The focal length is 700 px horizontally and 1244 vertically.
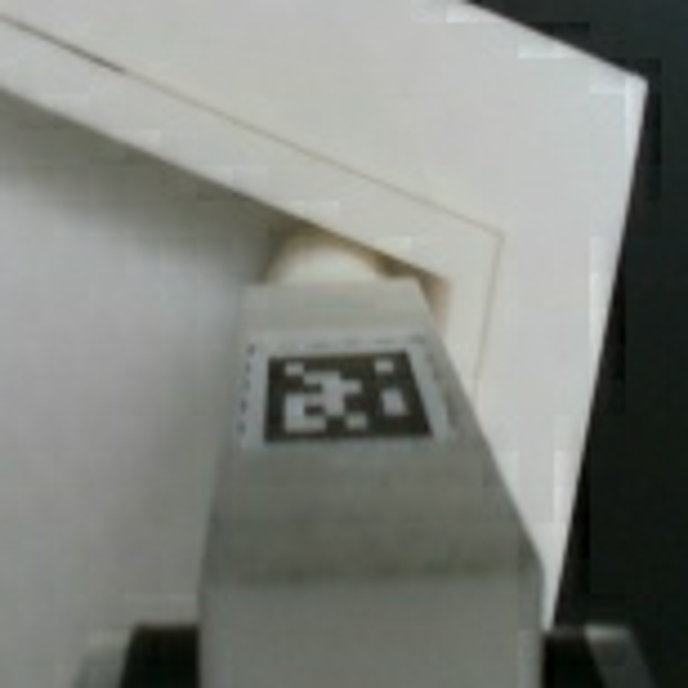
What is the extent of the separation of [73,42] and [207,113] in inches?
0.95

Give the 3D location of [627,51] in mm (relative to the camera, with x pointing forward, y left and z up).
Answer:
(153, -60, 35)

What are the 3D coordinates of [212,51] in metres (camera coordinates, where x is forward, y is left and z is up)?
(0.122, 0.023, 0.029)

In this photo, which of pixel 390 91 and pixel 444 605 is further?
pixel 390 91

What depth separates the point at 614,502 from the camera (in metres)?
0.167

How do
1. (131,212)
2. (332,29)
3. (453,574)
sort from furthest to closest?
(131,212) → (332,29) → (453,574)

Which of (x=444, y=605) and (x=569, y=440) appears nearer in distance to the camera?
(x=444, y=605)

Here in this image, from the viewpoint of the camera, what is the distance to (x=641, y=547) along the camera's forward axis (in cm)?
16.8

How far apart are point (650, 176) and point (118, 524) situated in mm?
126

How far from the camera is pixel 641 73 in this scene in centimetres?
15.3

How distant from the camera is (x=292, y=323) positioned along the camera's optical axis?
10.3 cm

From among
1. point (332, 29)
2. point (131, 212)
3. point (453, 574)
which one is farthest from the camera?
point (131, 212)

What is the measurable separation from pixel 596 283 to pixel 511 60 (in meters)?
0.028

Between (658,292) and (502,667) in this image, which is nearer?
(502,667)

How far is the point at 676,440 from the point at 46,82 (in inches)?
5.51

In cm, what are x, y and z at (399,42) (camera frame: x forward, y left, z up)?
(12.3, -1.0, 3.0)

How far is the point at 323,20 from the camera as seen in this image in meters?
0.122

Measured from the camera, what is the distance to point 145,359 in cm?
15.5

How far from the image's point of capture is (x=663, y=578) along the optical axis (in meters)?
0.169

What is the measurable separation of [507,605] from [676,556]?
119 mm

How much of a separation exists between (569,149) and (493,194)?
1.4cm

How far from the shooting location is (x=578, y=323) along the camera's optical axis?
13.2cm

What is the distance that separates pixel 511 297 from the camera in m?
0.130
